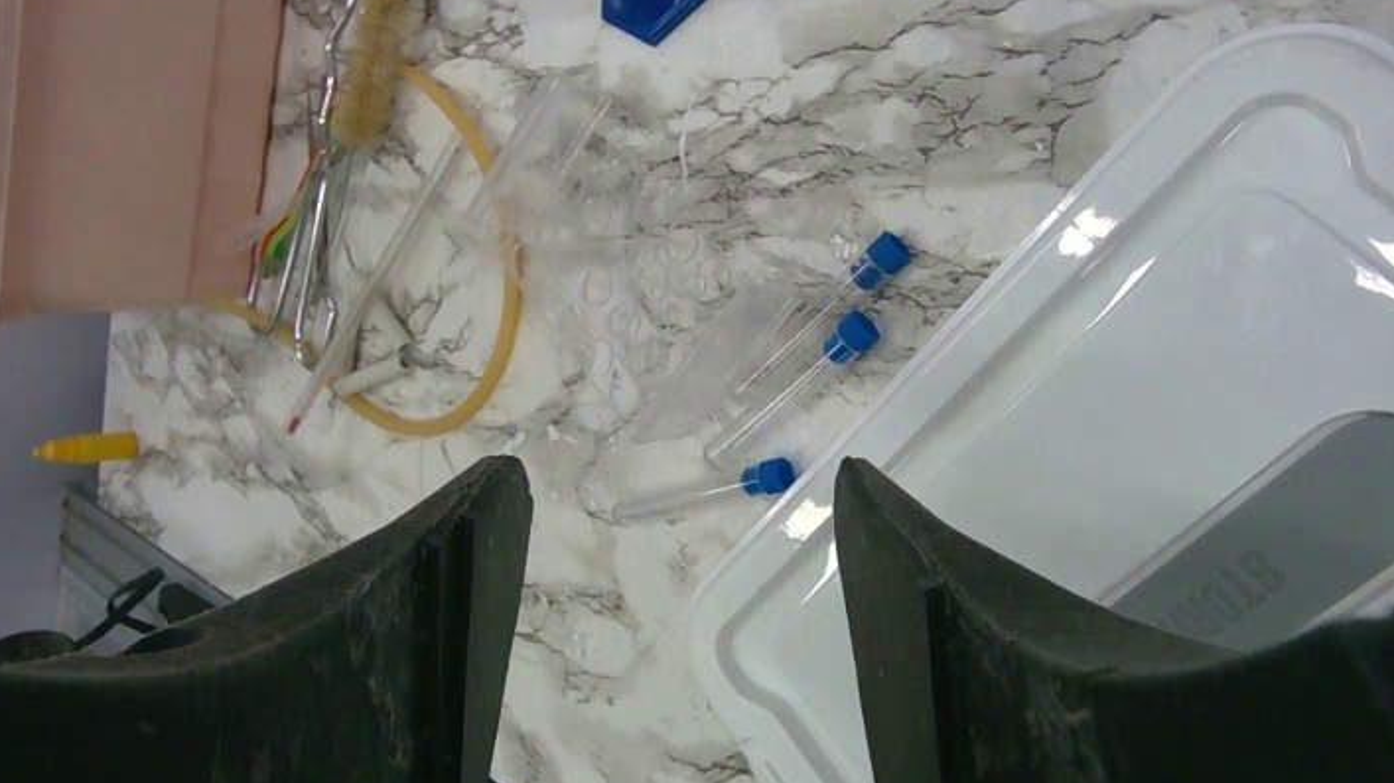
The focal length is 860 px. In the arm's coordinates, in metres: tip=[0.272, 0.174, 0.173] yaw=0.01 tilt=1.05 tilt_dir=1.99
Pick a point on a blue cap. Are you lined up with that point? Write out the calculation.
Blue cap: pixel (764, 480)
Spot straight below the gripper: (967, 442)
Gap right in the image ~ -0.075 m
Gap up in the image ~ -0.015 m
Image right, in the arm's axes = (cos(yaw), sin(yaw)) = (cos(0.01), sin(0.01)) = (1.000, 0.010)
Image up, in the arm's axes = (-sin(yaw), cos(yaw)) = (-0.010, 1.000)
Move = gap right * image right + gap up * image up = -0.075 * (1.000, 0.010) + (-0.015) * (-0.010, 1.000) = (-0.075, -0.016) m
New position = tip + move = (0.272, 0.174) + (-0.075, -0.016) = (0.197, 0.158) m
Distance to move = sqrt((-0.075)**2 + (-0.016)**2) = 0.077 m
Lined up (within 0.02 m)? 0.077 >= 0.02, so no
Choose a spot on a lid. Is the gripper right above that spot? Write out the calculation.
Lid: pixel (1217, 409)
Spot straight below the gripper: (967, 442)
Gap right in the image ~ 0.071 m
Gap up in the image ~ 0.010 m
Image right, in the arm's axes = (cos(yaw), sin(yaw)) = (cos(0.01), sin(0.01)) = (1.000, 0.010)
Image up, in the arm's axes = (-sin(yaw), cos(yaw)) = (-0.010, 1.000)
Move = gap right * image right + gap up * image up = 0.071 * (1.000, 0.010) + 0.010 * (-0.010, 1.000) = (0.071, 0.011) m
New position = tip + move = (0.272, 0.174) + (0.071, 0.011) = (0.343, 0.185) m
Distance to move = sqrt(0.071**2 + 0.011**2) = 0.072 m
Lined up (within 0.02 m)? 0.072 >= 0.02, so no
